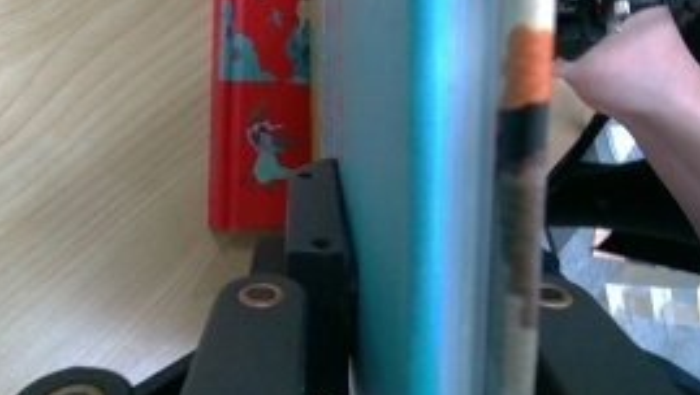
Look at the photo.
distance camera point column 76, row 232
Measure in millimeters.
The depth is 235 millimeters.
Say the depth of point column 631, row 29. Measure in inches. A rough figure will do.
Looks like 11 inches.
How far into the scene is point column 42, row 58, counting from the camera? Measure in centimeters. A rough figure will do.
The depth is 22 centimeters.
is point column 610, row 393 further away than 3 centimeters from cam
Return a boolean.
True
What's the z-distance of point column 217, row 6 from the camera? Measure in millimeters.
258 millimeters, roughly.
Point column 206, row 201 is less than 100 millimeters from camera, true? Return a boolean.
False
